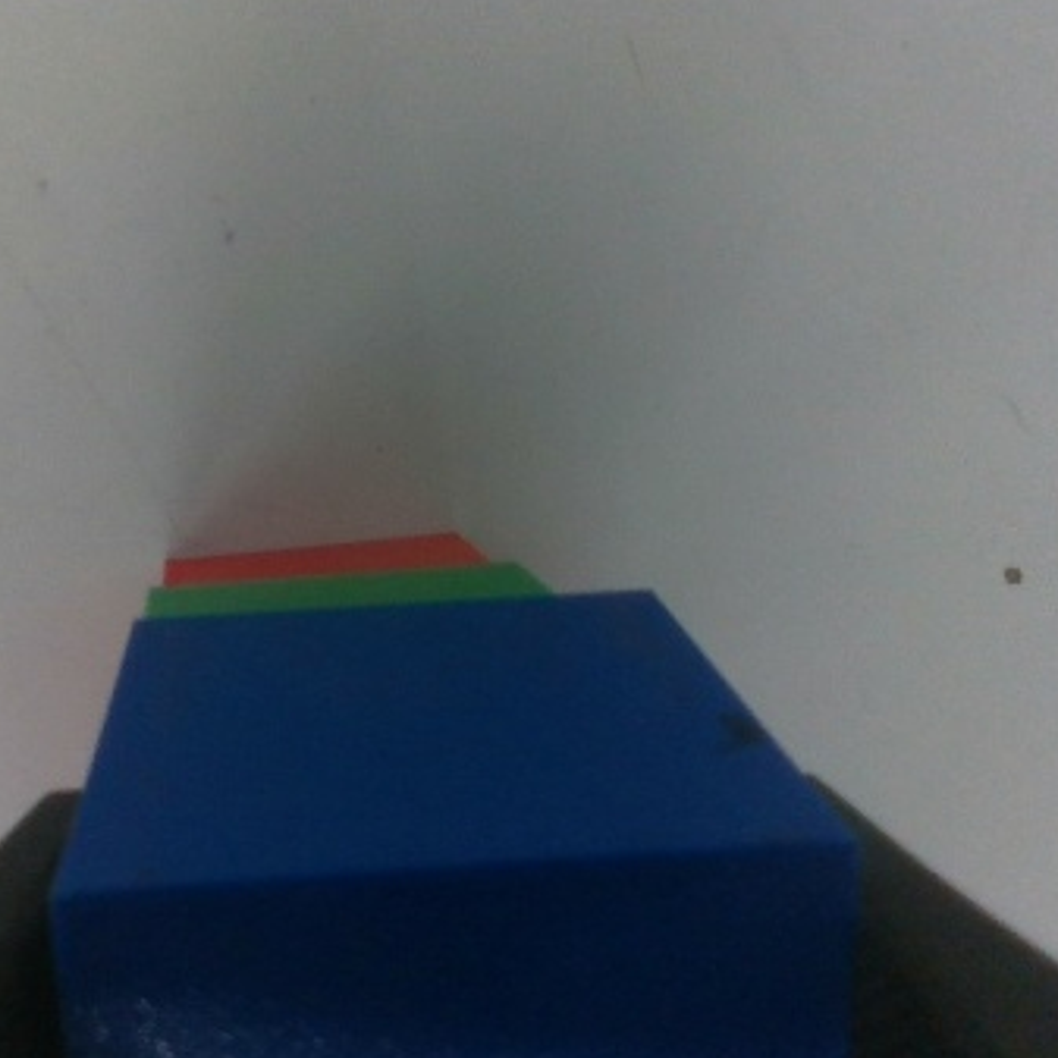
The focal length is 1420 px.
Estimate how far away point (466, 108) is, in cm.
22.9
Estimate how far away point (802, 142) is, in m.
0.235
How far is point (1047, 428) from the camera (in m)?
0.247
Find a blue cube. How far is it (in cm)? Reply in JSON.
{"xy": [463, 858], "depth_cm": 9.3}
